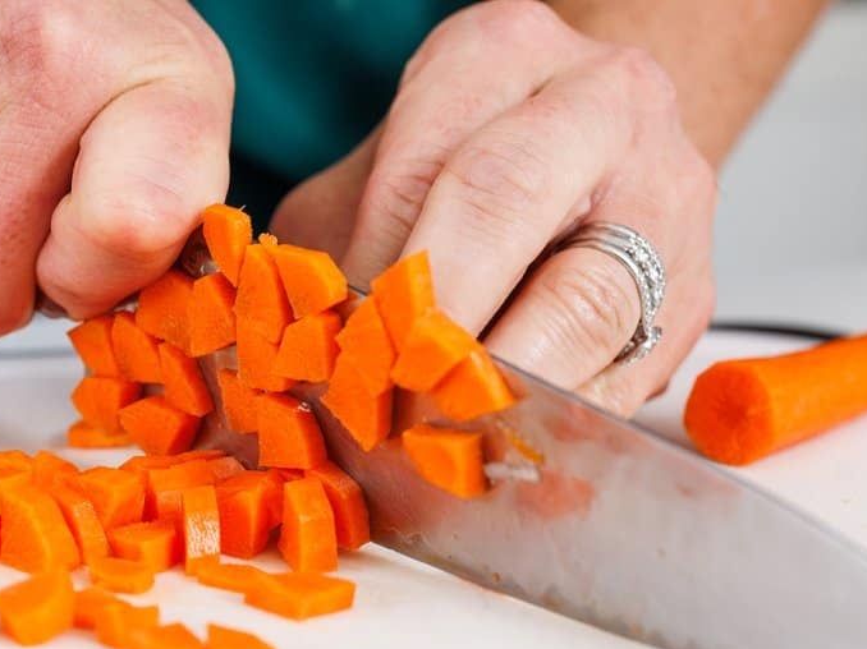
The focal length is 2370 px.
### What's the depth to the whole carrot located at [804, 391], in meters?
about 0.418 meters

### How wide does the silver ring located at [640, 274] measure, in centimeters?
about 2.2 centimeters

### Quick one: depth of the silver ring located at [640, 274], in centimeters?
about 39.4 centimeters

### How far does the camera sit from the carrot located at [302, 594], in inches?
about 14.0 inches

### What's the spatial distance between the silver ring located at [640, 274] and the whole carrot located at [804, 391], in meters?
about 0.045 meters

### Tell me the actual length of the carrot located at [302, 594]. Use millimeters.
about 17 millimeters

